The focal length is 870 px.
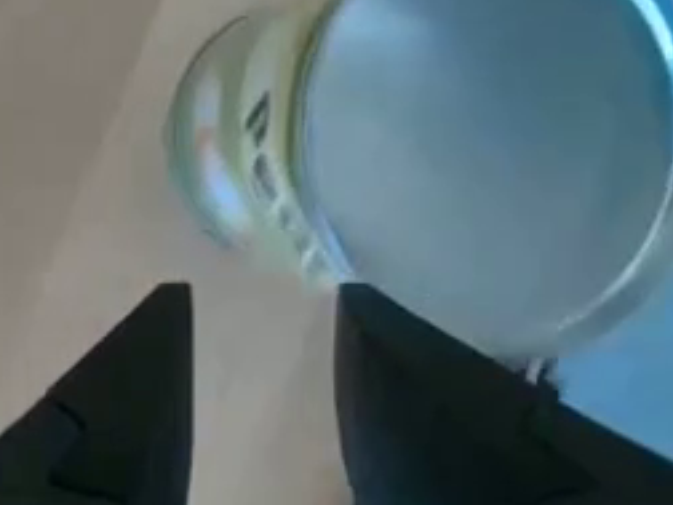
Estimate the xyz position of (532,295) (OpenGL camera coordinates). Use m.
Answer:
(0.029, -0.006, -0.141)

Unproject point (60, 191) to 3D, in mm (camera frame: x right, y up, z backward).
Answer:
(-67, 15, -202)

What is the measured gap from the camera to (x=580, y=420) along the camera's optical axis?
77 mm

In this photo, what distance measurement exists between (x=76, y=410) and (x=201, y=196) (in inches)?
5.15

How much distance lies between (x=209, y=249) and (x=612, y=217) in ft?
0.345

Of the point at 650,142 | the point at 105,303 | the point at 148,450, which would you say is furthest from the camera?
the point at 105,303

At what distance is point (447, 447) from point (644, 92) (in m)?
0.088

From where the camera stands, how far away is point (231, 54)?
0.182 metres

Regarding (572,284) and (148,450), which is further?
(572,284)

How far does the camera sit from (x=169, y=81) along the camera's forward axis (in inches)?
8.22

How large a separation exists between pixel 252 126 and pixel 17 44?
8.2 centimetres

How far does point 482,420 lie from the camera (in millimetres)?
75

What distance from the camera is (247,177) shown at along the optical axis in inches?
6.06

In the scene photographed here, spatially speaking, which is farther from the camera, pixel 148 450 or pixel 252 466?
pixel 252 466

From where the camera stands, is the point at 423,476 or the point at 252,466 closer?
the point at 423,476

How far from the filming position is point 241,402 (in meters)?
0.226

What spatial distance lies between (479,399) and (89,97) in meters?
0.151

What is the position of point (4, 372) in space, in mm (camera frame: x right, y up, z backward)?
(-81, -30, -203)

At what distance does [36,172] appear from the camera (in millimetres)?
199

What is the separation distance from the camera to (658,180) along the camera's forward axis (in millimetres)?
146

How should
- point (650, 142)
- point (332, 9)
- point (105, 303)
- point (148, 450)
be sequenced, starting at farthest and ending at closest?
point (105, 303) → point (650, 142) → point (332, 9) → point (148, 450)

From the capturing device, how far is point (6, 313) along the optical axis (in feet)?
0.659

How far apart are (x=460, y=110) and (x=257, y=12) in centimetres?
9.7
